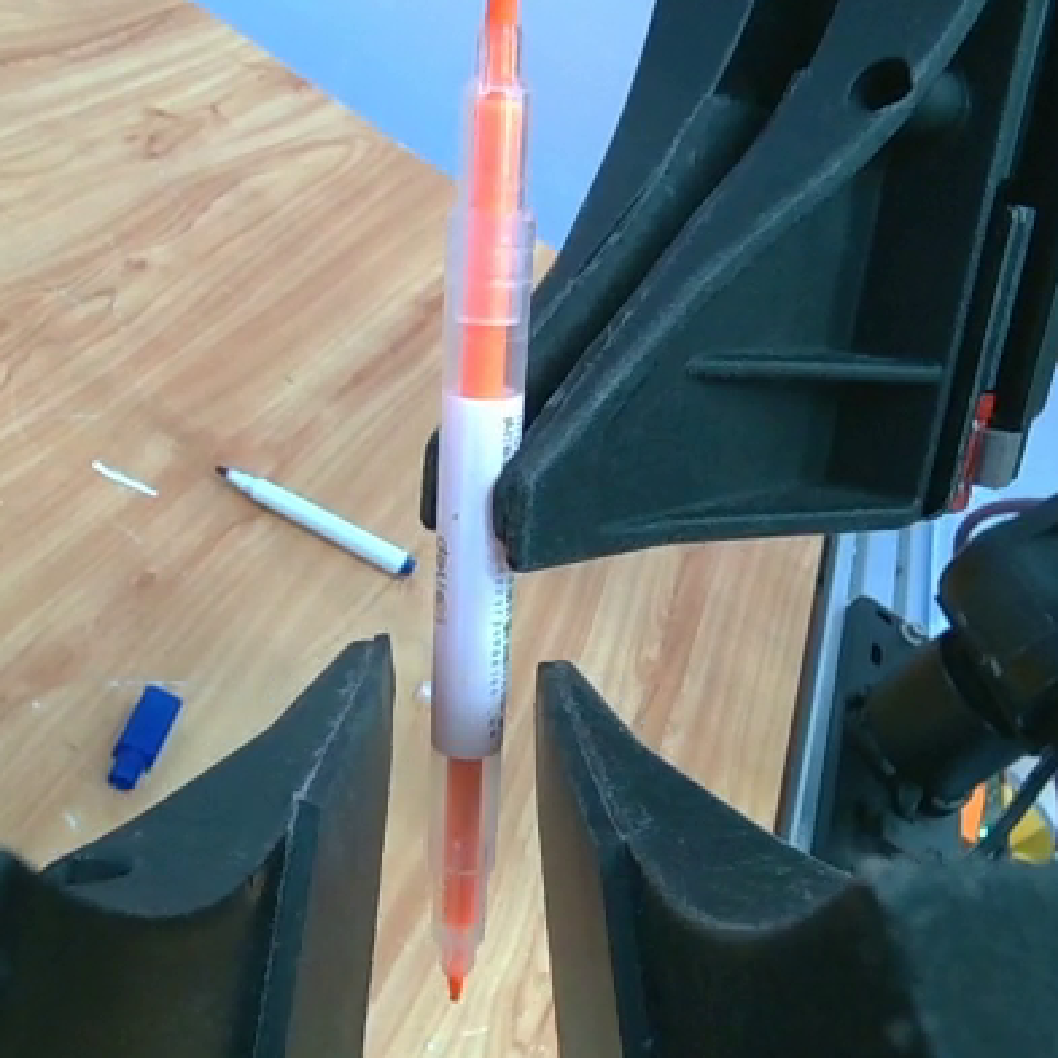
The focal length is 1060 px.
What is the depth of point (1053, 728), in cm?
41.6
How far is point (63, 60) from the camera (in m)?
0.56
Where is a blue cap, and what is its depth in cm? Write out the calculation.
Pixel: (152, 720)
Opposite edges: (118, 786), (165, 692)
Size in pixels = √((165 - 118)² + (786 - 692)²) = 105 px
Physical size ≈ 3.2 cm
Distance = focal length × physical size / size in pixels = 1060 × 3.2 / 105 = 32.3 cm
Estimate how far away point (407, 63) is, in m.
0.70
